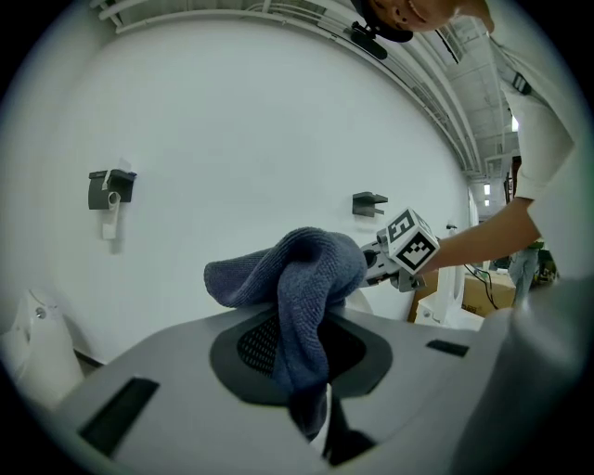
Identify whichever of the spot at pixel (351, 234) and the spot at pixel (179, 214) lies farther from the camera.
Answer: The spot at pixel (351, 234)
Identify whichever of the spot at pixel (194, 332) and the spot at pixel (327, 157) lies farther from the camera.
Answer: The spot at pixel (327, 157)
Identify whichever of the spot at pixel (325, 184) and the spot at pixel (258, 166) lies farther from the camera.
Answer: The spot at pixel (325, 184)
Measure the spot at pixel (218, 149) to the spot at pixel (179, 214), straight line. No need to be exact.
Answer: 27 cm
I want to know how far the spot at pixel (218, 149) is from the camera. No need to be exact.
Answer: 43 cm
